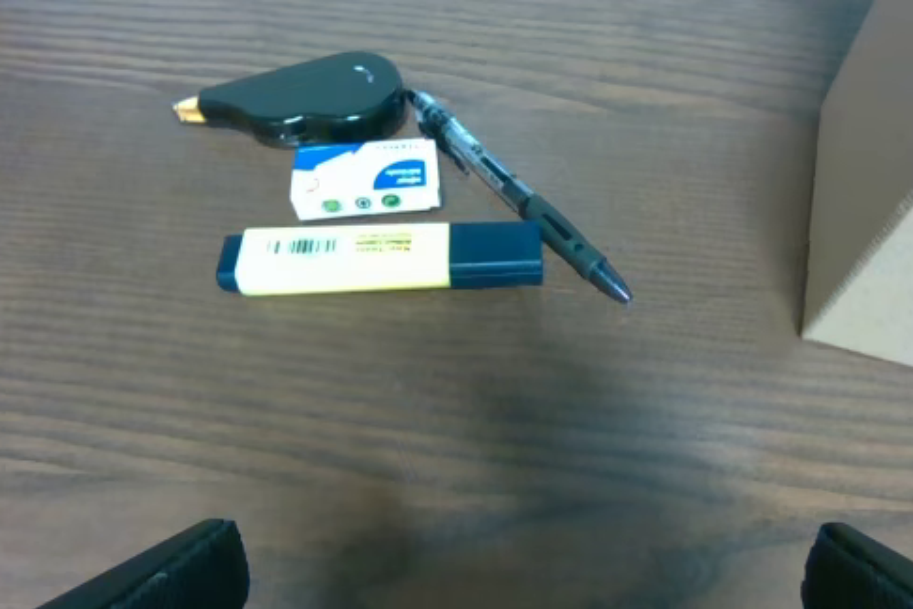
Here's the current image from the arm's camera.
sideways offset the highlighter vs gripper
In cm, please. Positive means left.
5.1

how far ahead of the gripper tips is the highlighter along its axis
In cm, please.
13.5

